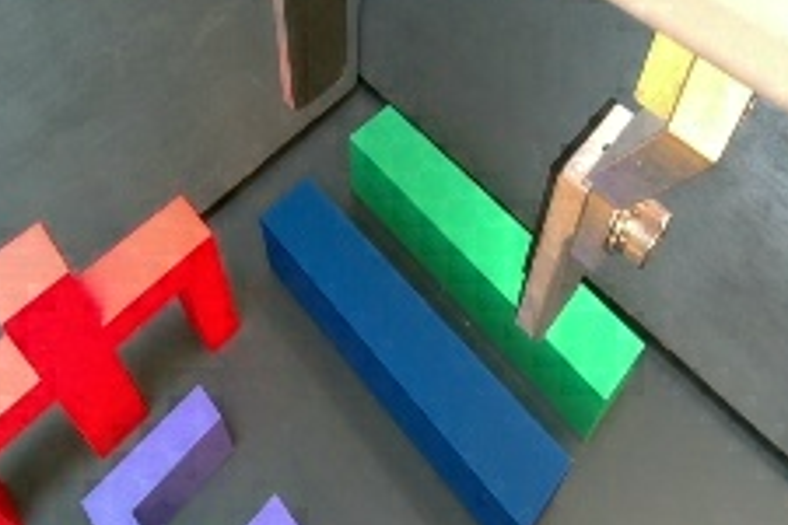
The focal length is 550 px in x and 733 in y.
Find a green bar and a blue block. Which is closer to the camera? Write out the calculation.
Green bar: at (474, 246), depth ≈ 31.9 cm
Blue block: at (502, 467), depth ≈ 25.8 cm
Depths: 25.8 < 31.9
Closer: blue block
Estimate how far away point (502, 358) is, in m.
0.328
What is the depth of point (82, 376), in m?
0.262
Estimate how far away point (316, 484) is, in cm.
29.3
